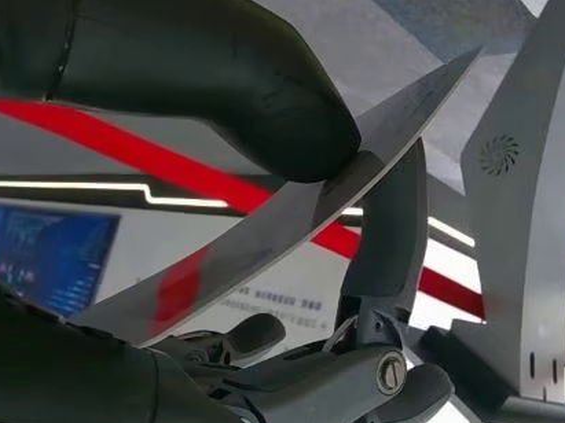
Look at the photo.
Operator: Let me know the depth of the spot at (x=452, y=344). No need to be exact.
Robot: ~45 inches
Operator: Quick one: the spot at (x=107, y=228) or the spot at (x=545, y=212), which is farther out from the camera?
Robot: the spot at (x=107, y=228)
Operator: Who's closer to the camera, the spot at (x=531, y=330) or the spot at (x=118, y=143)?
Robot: the spot at (x=118, y=143)
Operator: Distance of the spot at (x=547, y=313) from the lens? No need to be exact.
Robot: ~45 inches
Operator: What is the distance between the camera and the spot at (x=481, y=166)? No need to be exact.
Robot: ~49 inches
